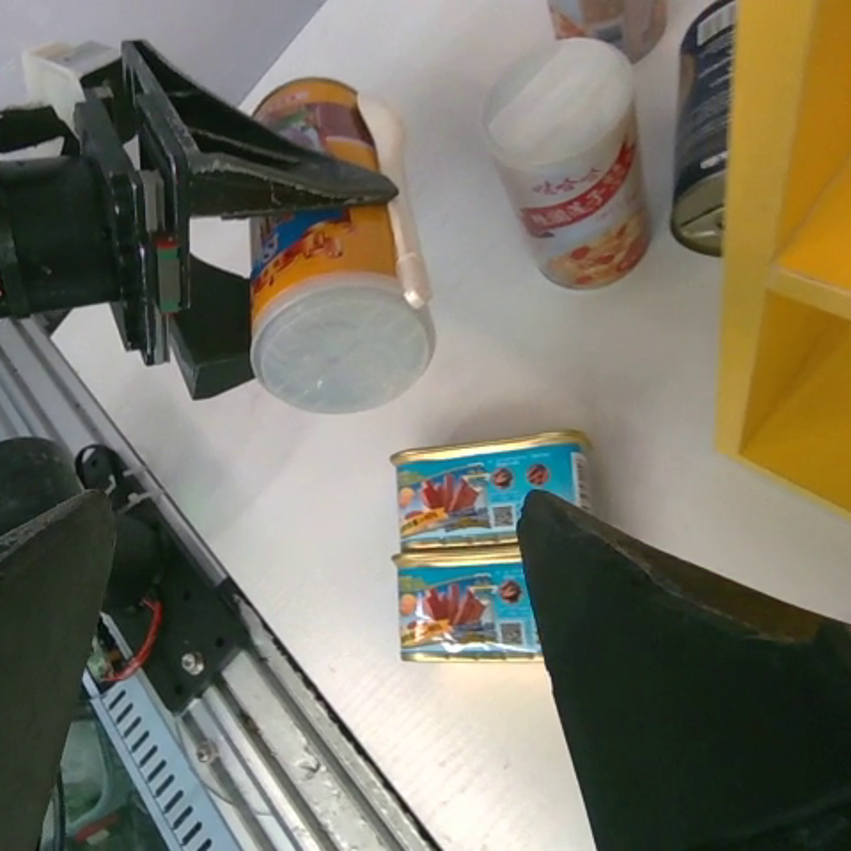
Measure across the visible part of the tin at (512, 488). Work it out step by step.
Real size ≈ 9.2 cm
Edges: (397, 503), (587, 480)
Apparent size = √((587 − 397)² + (503 − 480)²) = 191 px
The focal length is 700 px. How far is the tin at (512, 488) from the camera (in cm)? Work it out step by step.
Depth = focal length × real size ÷ apparent size = 700 × 9.2 ÷ 191 = 33.7 cm
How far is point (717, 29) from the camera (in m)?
0.333
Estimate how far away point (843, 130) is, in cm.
15.7
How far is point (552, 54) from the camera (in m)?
0.308
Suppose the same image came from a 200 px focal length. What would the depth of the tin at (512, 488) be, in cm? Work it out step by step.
Depth = focal length × real size ÷ apparent size = 200 × 9.2 ÷ 191 = 9.6 cm
